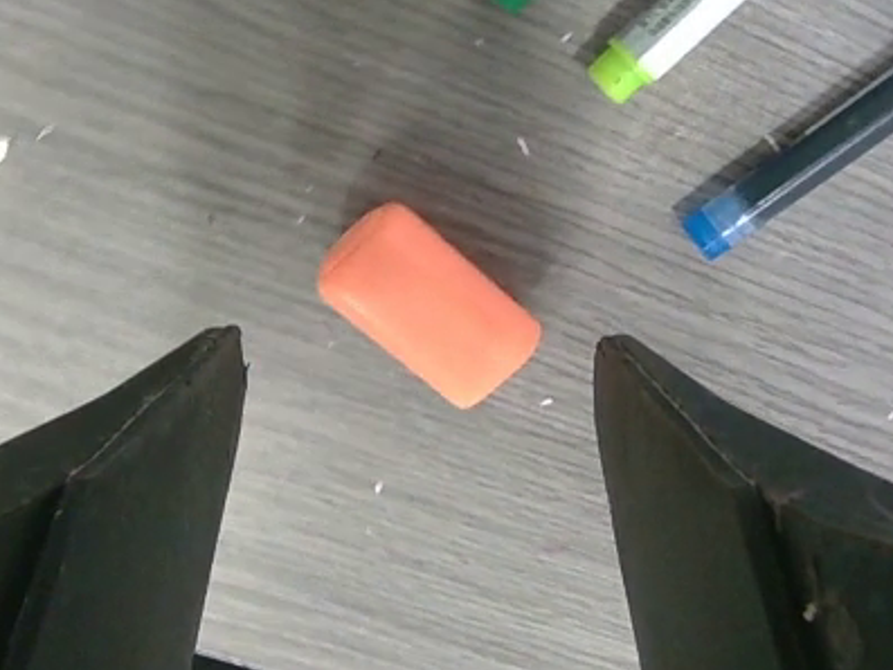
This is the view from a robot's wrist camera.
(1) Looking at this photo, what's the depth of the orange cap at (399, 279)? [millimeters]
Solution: About 163 mm.
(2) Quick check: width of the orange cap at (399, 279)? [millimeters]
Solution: 23 mm, roughly.
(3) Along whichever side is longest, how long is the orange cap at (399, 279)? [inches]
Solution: 1.6 in end to end.
